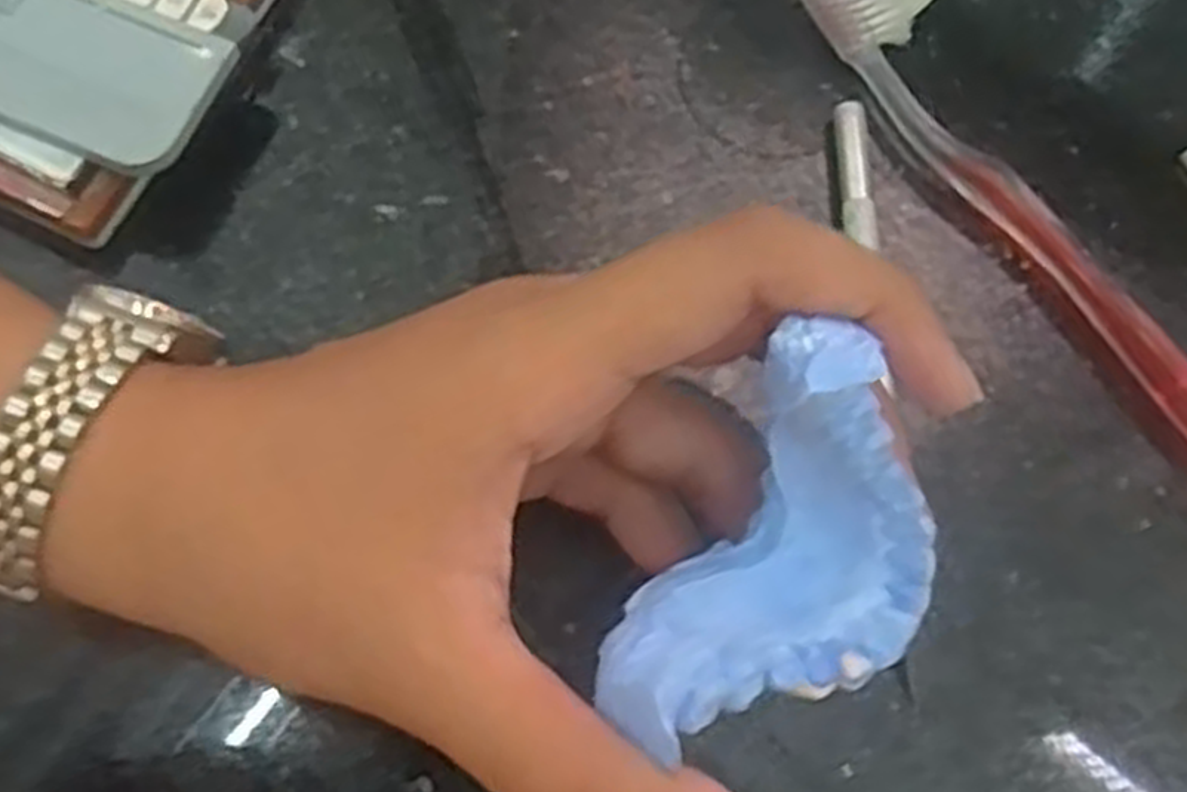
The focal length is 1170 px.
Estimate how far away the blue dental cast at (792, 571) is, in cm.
18.3
